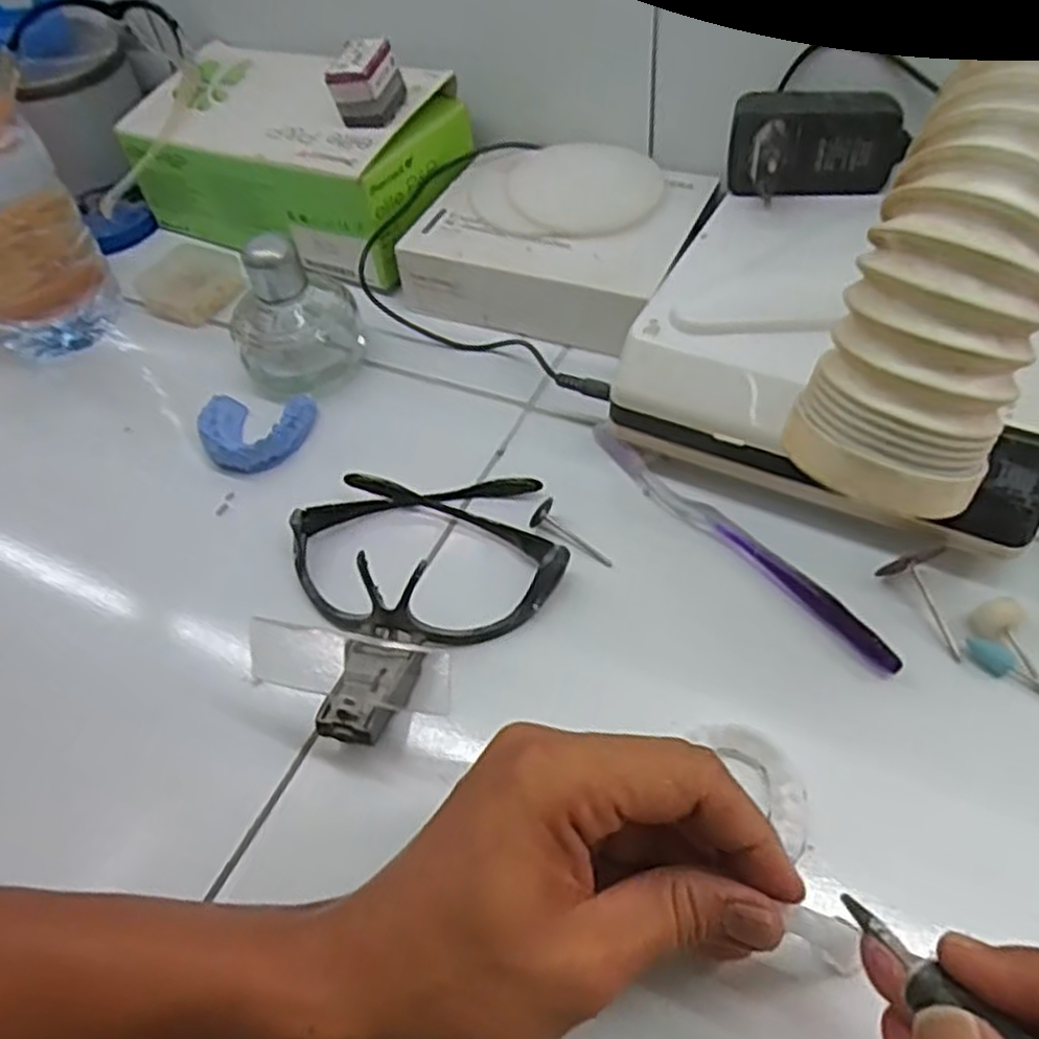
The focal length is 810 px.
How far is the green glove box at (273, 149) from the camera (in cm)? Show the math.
Edge pixels: (134, 106), (441, 190)
True span across the line of sight ~ 22.0 cm
Span in pixels = sqrt((441 - 134)**2 + (190 - 106)**2) = 318 px
Depth = focal length * true span / span in pixels = 810 * 22.0 / 318 = 56.0 cm
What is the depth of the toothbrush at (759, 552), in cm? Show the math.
Edge pixels: (594, 435), (901, 667)
True span across the line of sight ~ 18.1 cm
Span in pixels = sqrt((901 - 594)**2 + (667 - 435)**2) = 385 px
Depth = focal length * true span / span in pixels = 810 * 18.1 / 385 = 38.1 cm
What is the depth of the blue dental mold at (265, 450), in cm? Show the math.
Edge pixels: (197, 421), (316, 421)
True span across the line of sight ~ 6.7 cm
Span in pixels = 316 - 197 = 119 px
Depth = focal length * true span / span in pixels = 810 * 6.7 / 119 = 45.6 cm
